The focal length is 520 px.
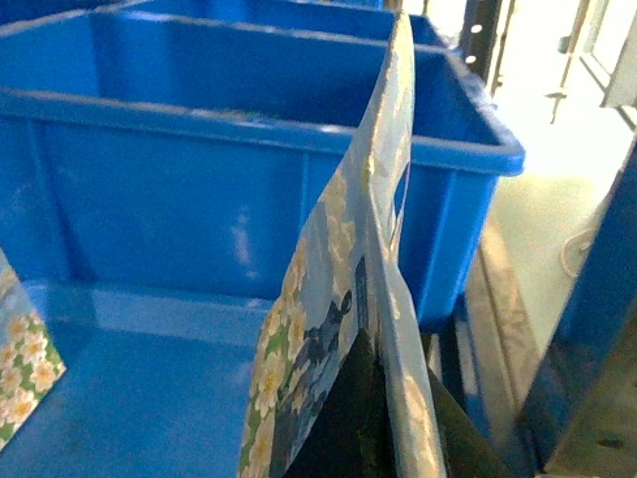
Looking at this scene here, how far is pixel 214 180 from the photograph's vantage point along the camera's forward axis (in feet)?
1.203

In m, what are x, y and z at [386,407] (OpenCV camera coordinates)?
(0.010, 0.026, 0.080)

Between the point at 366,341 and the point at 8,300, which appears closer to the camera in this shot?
the point at 366,341

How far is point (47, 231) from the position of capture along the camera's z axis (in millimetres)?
406

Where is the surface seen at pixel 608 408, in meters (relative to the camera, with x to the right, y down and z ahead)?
(0.139, 0.081, 0.246)

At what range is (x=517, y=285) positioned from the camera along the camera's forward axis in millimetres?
479

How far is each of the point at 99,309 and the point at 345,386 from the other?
0.388 meters

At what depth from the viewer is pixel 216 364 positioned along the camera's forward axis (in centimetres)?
39.4

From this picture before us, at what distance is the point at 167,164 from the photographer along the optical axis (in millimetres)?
364

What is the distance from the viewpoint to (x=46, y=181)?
378mm

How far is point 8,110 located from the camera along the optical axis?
13.69 inches

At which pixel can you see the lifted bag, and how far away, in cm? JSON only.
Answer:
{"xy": [354, 291], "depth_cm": 11.2}

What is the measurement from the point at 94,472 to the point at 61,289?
0.160 metres

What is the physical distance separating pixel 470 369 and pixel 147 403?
0.228 metres

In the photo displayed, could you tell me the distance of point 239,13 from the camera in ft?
2.988

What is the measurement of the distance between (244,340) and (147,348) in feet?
0.240

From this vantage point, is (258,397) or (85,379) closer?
(258,397)

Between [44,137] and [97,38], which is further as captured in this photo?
[97,38]
